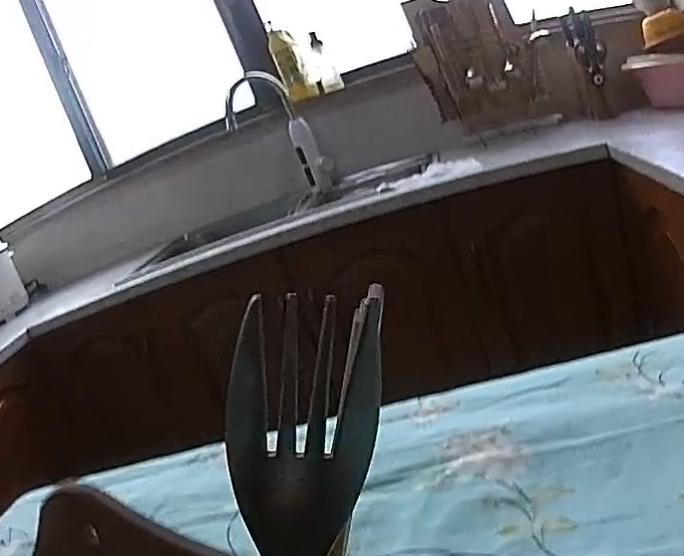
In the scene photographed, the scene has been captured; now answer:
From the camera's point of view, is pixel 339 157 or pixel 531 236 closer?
pixel 531 236

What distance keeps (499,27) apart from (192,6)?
2.931 ft

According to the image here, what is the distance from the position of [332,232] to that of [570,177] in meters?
0.461

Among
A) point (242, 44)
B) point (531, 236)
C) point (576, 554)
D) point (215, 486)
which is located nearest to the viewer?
point (576, 554)

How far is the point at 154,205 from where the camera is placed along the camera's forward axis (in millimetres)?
1782

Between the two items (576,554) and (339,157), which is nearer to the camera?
(576,554)

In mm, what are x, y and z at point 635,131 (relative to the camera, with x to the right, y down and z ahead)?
(558, -306, 1076)

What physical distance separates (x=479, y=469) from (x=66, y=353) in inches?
49.12

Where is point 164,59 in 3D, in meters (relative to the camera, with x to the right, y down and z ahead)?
(-0.514, -0.691, 1.766)

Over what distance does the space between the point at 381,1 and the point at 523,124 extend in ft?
1.833

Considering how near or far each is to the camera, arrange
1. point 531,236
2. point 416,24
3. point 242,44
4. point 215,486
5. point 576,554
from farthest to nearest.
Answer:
1. point 242,44
2. point 416,24
3. point 531,236
4. point 215,486
5. point 576,554

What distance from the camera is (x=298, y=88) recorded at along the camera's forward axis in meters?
1.579

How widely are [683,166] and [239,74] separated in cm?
130.8

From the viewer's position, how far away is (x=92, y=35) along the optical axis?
1.767m

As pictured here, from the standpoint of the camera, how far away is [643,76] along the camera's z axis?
1.275m

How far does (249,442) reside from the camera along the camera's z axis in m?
0.107

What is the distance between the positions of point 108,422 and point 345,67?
3.743 ft

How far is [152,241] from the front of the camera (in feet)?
5.932

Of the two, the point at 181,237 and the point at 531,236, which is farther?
the point at 181,237

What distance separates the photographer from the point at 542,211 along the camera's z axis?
3.645 ft

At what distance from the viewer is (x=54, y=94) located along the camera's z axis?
6.031 feet

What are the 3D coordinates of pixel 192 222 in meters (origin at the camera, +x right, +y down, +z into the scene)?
(-0.430, -0.171, 1.771)

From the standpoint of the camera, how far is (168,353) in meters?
1.315
